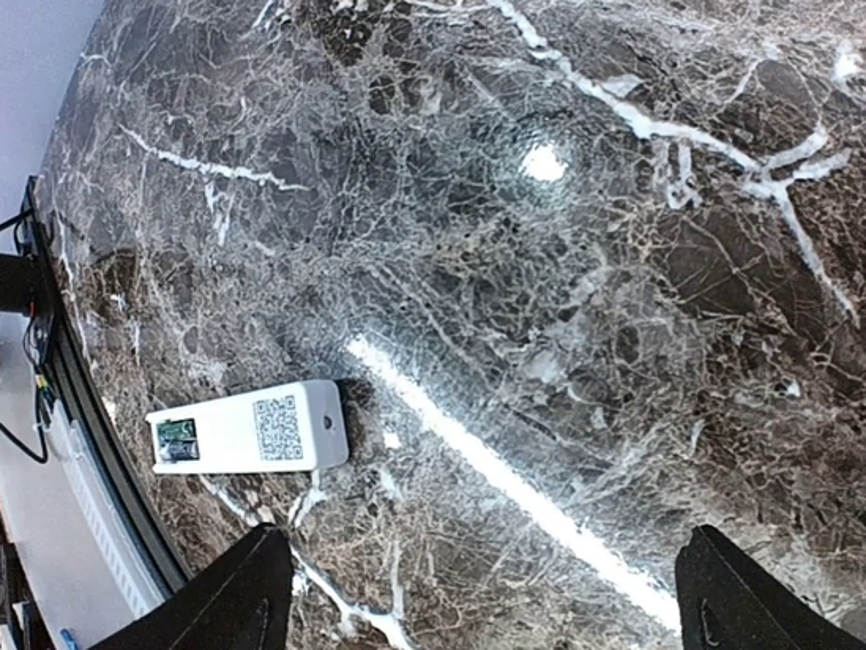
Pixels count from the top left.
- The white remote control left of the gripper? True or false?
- true
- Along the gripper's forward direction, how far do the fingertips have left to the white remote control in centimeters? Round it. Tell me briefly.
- Looks like 9 centimeters.
